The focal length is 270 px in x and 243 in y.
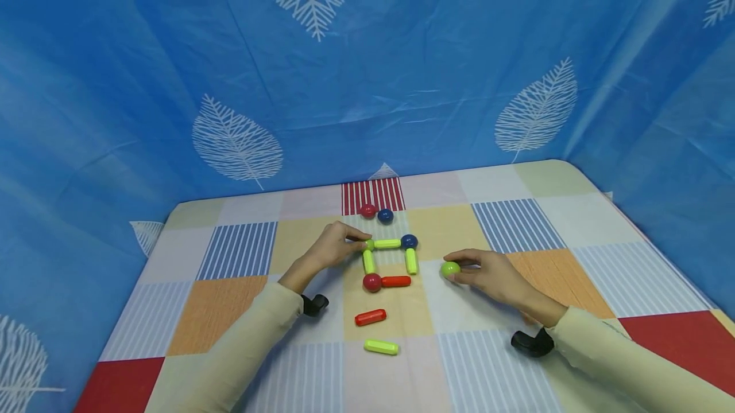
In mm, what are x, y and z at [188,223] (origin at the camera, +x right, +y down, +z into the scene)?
(-399, 43, 609)

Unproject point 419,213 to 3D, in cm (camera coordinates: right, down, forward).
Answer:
(13.1, 1.7, 64.4)

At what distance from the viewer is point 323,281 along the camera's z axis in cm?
49.9

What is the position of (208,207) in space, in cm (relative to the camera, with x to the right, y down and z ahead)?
(-37.1, 0.2, 63.8)

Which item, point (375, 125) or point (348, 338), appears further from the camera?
point (375, 125)

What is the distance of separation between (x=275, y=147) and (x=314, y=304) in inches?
13.73

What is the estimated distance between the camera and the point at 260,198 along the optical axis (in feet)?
2.145

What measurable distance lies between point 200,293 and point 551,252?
0.666 meters

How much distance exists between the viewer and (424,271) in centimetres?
50.9

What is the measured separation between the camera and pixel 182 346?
44.4 cm

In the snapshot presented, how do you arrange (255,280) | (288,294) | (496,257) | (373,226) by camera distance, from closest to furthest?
(288,294), (496,257), (255,280), (373,226)

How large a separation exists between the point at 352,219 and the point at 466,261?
25.3 cm

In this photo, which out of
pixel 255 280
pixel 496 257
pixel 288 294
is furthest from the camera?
pixel 255 280

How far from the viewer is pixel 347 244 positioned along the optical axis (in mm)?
461

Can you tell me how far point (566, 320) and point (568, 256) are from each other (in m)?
0.232

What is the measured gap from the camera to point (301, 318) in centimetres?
46.4

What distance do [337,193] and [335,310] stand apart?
30.2 centimetres

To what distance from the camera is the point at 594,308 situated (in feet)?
1.436

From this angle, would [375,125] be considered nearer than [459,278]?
No

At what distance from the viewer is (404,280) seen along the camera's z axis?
18.93 inches

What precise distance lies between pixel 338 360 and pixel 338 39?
541 mm

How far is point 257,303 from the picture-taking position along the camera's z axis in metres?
0.364
